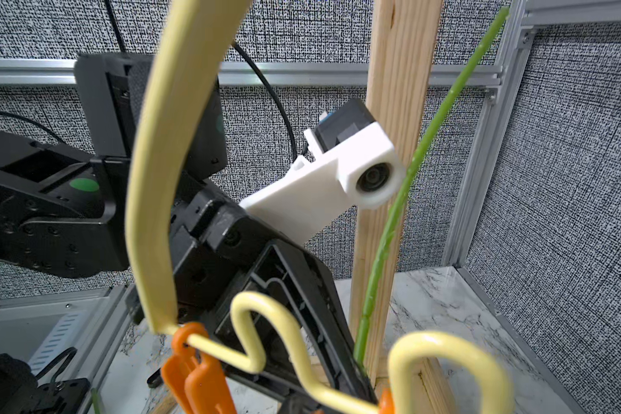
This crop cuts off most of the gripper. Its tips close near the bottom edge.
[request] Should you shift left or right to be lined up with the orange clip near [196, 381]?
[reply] left
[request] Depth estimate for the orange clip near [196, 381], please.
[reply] approx. 4.5in
